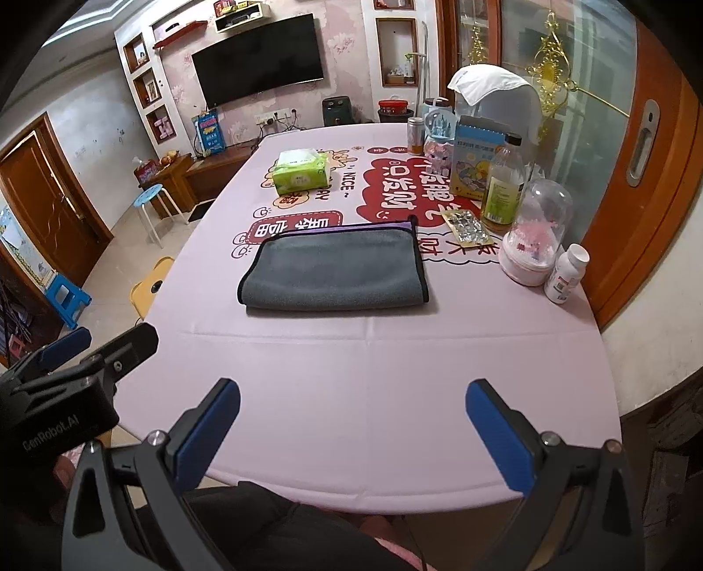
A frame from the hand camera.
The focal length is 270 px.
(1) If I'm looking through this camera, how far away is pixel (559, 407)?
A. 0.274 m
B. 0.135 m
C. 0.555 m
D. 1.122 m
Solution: A
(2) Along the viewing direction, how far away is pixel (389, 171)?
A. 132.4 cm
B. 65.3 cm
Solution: B
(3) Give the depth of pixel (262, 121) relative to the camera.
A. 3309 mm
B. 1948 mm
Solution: B
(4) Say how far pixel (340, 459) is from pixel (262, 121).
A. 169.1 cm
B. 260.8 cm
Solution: B
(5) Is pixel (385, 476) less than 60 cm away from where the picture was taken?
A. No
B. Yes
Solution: B
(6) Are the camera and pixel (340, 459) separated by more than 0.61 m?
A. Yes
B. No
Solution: B
